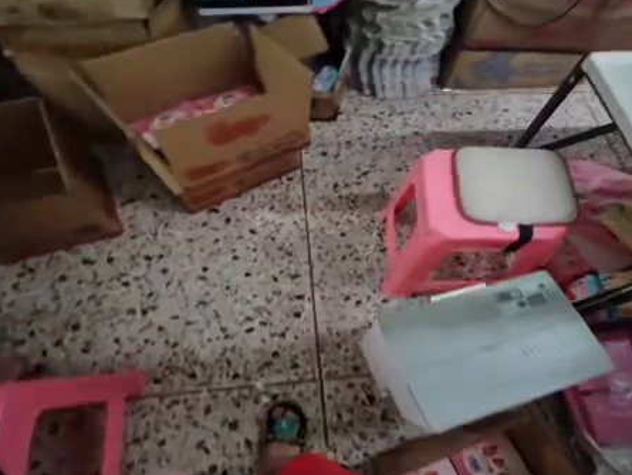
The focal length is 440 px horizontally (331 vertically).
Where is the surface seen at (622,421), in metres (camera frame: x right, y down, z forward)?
(0.668, 0.528, 0.903)

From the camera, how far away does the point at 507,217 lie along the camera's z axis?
817mm

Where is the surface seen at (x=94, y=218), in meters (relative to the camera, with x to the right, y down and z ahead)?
(-0.598, -0.072, 1.307)

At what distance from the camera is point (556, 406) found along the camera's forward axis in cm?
105.0

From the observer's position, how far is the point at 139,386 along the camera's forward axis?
3.729 feet

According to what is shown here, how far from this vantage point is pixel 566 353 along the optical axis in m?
0.673

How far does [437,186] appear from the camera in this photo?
0.886 metres

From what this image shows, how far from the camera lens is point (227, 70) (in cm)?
119.7

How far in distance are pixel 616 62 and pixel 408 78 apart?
765 mm

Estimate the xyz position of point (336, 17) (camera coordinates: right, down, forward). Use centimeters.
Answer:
(7.3, -96.5, 145.9)

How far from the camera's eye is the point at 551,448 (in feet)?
2.707

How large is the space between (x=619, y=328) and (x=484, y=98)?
1.060m

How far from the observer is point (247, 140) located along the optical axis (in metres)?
1.115

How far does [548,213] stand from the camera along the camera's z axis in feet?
2.666

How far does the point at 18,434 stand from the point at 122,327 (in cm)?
47.3

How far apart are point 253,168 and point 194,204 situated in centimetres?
22.8
